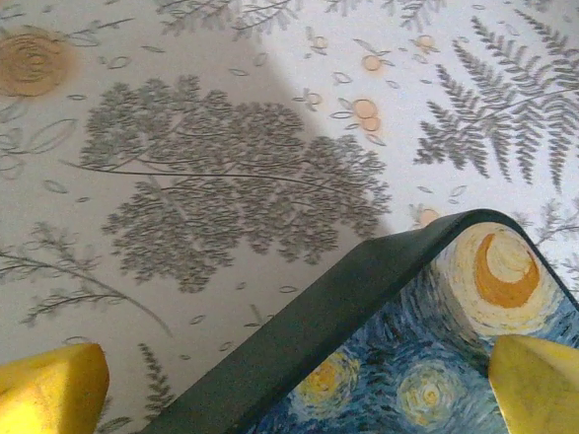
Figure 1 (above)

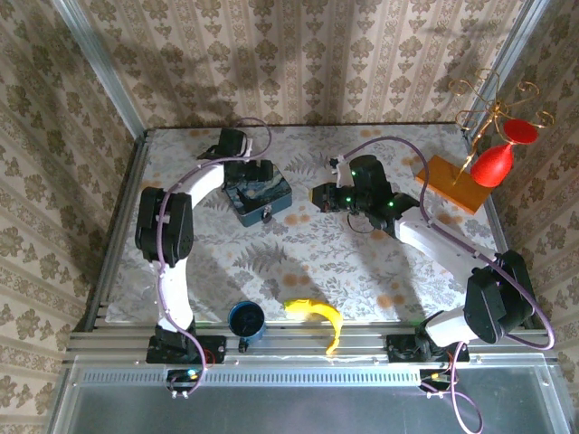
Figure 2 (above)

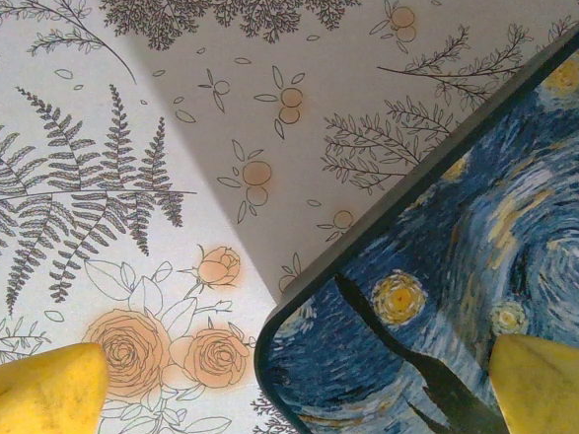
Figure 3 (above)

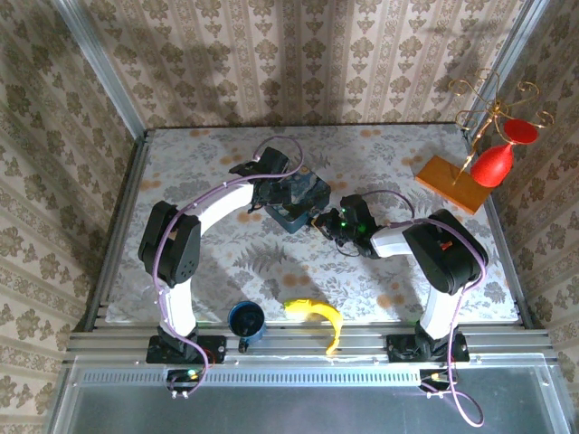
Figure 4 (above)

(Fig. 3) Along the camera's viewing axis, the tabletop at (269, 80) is seven inches out.
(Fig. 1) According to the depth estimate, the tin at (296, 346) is four inches from the camera.
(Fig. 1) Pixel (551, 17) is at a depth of eight inches.
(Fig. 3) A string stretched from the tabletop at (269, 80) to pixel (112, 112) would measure three inches.
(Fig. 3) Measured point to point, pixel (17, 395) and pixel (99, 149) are five inches apart.
